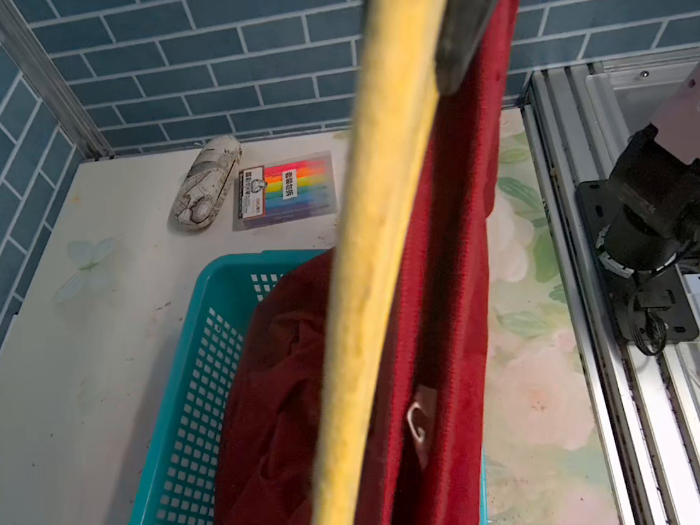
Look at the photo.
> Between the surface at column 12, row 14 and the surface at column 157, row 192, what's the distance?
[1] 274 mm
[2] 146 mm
[1] 274 mm
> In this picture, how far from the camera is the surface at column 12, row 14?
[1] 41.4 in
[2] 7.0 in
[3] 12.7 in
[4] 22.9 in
[4] 22.9 in
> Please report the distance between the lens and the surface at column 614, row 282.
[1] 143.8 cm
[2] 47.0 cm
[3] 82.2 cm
[2] 47.0 cm
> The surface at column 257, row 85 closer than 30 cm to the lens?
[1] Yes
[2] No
[2] No
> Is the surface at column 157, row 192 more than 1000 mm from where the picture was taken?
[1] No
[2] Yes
[1] No
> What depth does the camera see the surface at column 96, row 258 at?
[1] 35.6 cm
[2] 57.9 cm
[2] 57.9 cm
